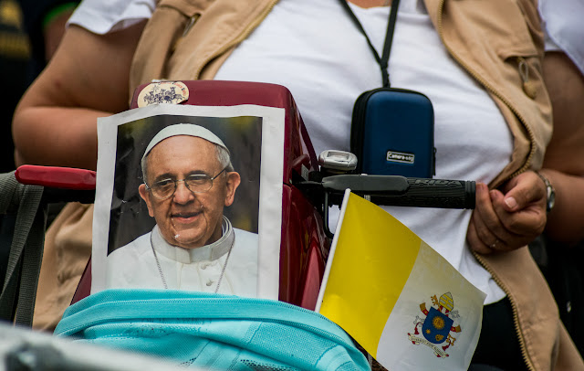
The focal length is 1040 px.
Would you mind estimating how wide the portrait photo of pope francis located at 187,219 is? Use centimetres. I'd estimate 18.4 cm.
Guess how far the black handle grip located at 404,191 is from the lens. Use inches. I'd estimate 47.8 in.
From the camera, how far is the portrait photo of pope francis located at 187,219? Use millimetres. Roughly 1147 mm.
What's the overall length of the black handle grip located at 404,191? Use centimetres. Probably 18.2 cm.
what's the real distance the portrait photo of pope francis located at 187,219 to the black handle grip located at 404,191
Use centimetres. That's roughly 25.8 cm.
